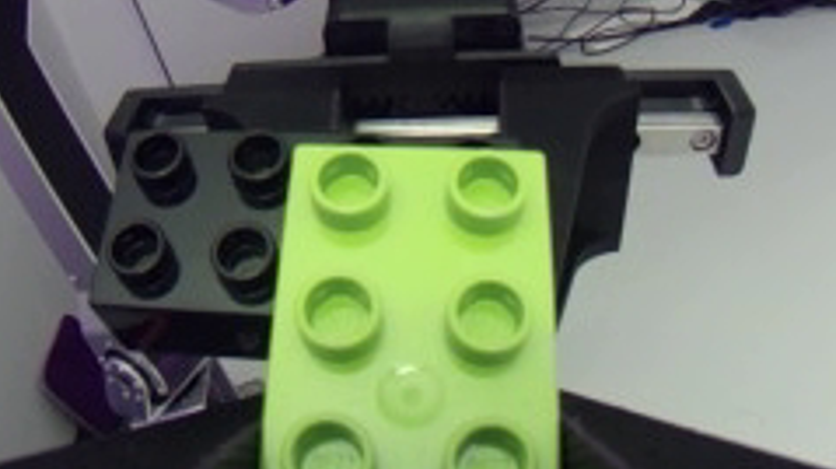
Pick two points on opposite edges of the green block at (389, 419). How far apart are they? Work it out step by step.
True size ≈ 3.4 cm
Edge pixels: (269, 416), (556, 424)
Size in the image = sqrt((556 - 269)^2 + (424 - 416)^2) = 287 px
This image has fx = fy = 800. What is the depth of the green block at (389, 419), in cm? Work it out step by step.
Depth = focal length * true size / size in the image = 800 * 3.4 / 287 = 9.5 cm
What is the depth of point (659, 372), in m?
0.51
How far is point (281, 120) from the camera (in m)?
0.17
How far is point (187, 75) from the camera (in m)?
2.69
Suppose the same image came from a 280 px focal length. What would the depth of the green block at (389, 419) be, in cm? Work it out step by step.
Depth = focal length * true size / size in the image = 280 * 3.4 / 287 = 3.3 cm
